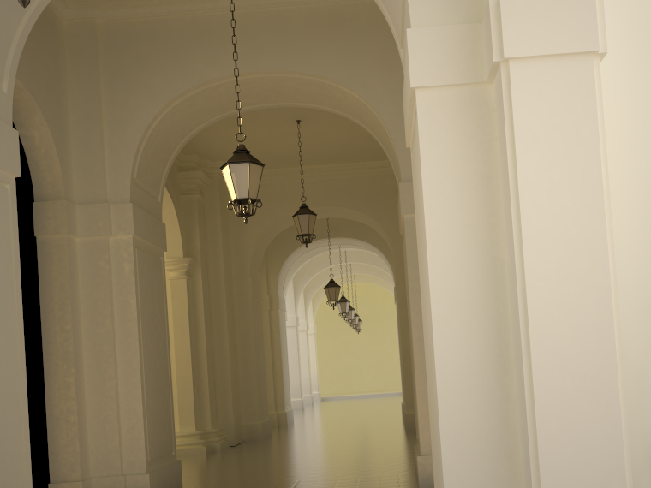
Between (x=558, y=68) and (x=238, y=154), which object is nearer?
(x=558, y=68)

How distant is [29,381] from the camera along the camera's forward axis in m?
9.19

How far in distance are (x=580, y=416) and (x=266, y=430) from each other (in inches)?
583

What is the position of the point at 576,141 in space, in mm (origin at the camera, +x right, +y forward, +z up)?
(1638, 4943, 664)

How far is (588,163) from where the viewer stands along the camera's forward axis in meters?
4.92

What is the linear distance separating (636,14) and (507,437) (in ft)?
13.6

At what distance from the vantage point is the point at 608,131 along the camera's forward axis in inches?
266

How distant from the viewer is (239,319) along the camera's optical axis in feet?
60.7

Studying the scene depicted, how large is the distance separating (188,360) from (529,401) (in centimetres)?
1244

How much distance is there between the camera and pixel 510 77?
5.05m

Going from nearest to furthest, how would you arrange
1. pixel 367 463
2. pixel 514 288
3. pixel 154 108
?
pixel 514 288, pixel 154 108, pixel 367 463

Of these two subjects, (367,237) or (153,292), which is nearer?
(153,292)

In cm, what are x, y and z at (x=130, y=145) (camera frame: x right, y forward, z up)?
(-257, 1039, 127)

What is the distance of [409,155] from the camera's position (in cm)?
1005

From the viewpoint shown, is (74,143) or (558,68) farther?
(74,143)

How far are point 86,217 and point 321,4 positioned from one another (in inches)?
164

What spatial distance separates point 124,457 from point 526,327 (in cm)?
671

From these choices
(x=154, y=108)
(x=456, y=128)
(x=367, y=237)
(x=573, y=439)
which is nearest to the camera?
(x=573, y=439)

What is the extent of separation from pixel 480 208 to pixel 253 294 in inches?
539

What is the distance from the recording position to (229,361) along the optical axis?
1735 centimetres

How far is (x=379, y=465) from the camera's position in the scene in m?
11.9

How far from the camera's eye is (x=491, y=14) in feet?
16.9

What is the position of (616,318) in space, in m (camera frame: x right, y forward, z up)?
(1.90, 4.77, -0.48)
